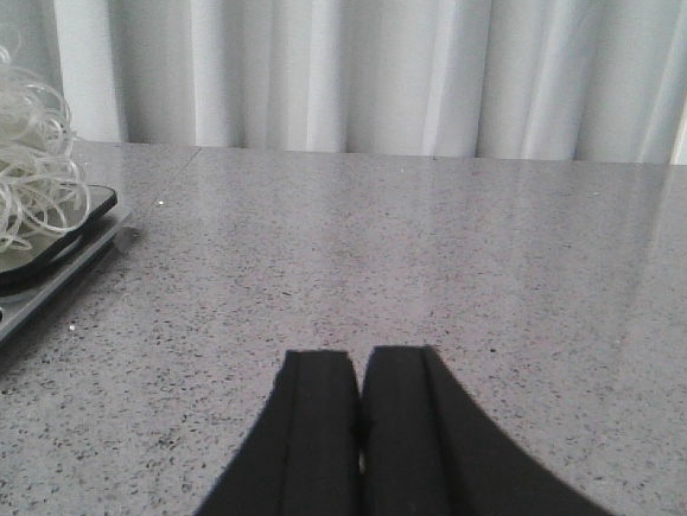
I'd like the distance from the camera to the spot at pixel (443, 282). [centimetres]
38.8
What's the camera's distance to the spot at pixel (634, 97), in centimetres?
69.8
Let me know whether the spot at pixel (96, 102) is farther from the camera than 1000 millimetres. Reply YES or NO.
NO
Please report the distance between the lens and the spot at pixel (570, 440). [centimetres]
25.5
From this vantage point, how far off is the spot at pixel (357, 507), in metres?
0.074
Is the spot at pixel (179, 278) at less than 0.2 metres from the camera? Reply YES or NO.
NO
